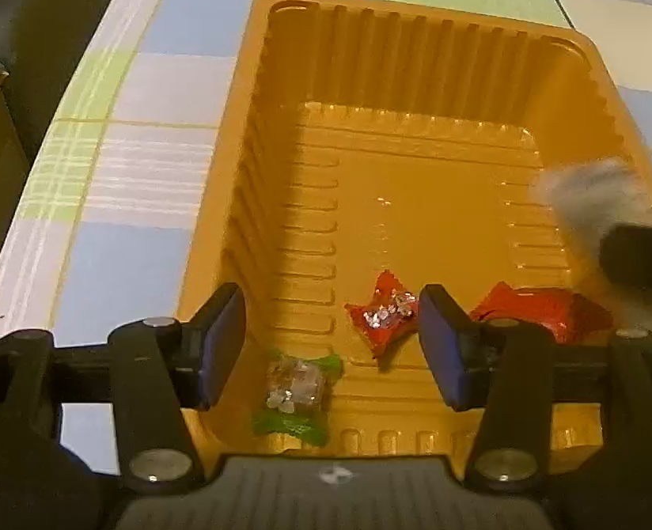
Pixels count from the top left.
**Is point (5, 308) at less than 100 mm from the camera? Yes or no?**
no

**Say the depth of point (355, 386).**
260 mm

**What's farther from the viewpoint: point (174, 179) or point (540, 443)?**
point (174, 179)

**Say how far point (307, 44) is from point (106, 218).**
153 mm

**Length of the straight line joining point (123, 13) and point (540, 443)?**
431 mm

